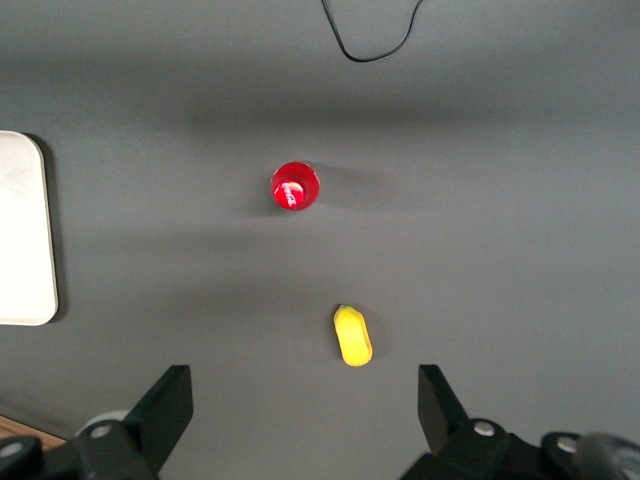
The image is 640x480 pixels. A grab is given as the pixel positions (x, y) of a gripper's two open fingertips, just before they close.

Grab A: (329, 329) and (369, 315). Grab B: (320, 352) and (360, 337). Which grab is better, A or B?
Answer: A

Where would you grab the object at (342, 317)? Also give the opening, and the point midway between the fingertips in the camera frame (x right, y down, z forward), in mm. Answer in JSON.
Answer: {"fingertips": [[330, 338], [372, 325]], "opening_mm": 61, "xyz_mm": [38, 128, 540]}

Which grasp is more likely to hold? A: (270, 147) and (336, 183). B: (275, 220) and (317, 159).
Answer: B

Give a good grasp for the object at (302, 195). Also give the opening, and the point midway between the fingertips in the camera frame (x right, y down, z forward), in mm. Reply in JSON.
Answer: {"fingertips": [[260, 165], [325, 202]], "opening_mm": 70, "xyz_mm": [-29, -53, 363]}

